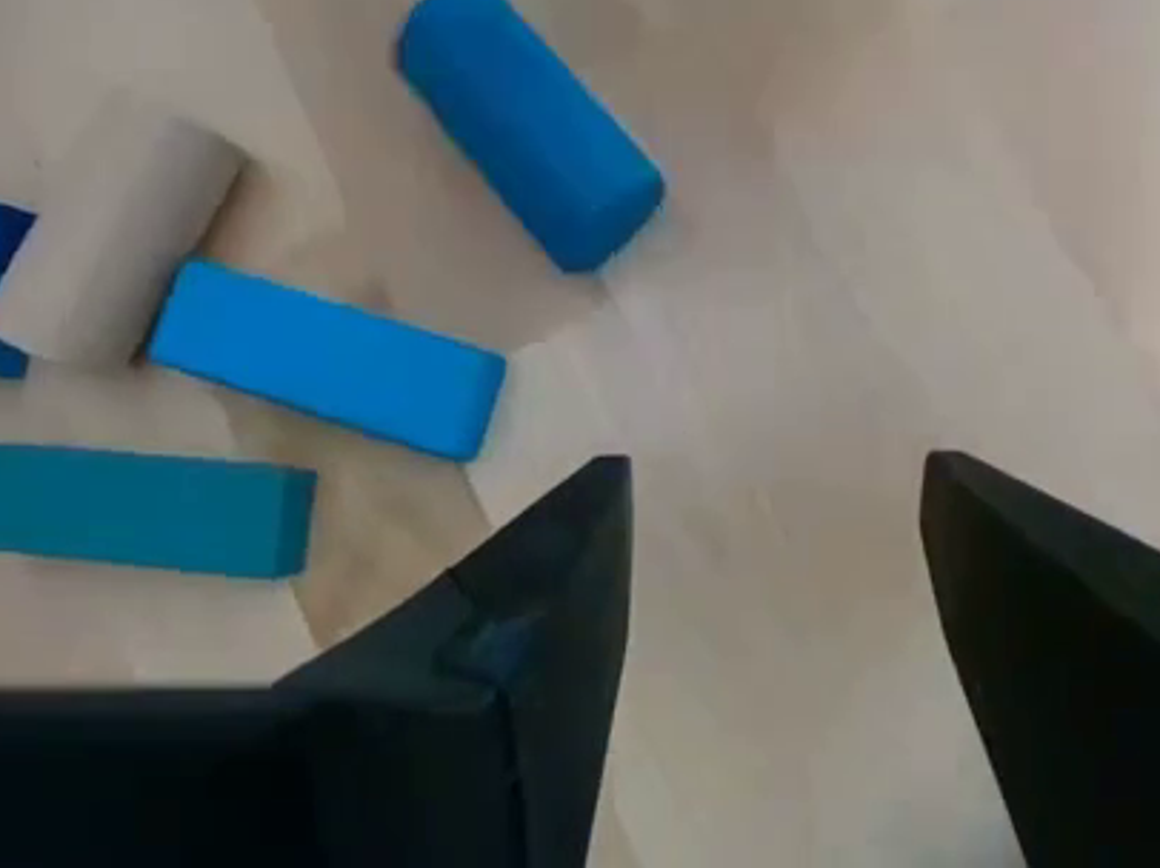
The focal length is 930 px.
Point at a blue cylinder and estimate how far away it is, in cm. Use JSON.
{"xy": [530, 127], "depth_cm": 19.3}
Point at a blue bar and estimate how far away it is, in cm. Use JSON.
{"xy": [327, 361], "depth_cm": 20.4}
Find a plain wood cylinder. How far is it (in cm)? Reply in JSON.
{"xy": [110, 241], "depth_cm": 20.1}
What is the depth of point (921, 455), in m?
0.198
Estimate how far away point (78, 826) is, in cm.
3.6
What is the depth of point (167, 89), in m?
0.232
